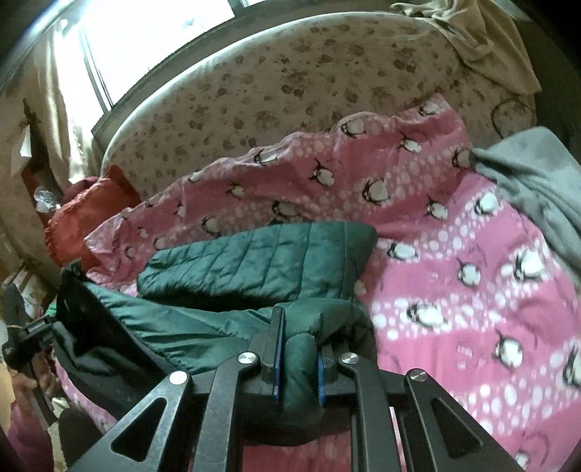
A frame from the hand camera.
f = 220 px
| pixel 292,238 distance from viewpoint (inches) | 13.1 |
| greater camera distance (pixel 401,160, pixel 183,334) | pixel 401,160 |
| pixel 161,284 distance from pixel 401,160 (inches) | 18.7 |
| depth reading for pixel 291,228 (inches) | 14.0 |
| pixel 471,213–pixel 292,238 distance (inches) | 11.6 |
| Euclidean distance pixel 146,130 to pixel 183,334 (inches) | 26.4 |
